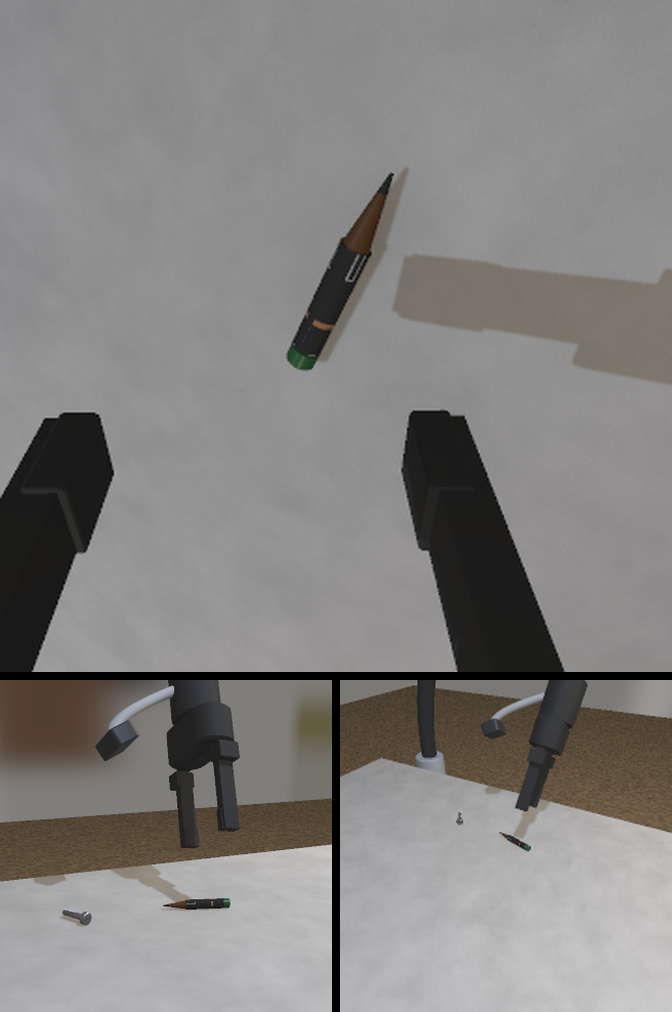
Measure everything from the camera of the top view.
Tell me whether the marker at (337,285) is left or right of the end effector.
right

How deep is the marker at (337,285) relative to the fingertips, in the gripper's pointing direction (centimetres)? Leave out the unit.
7.3

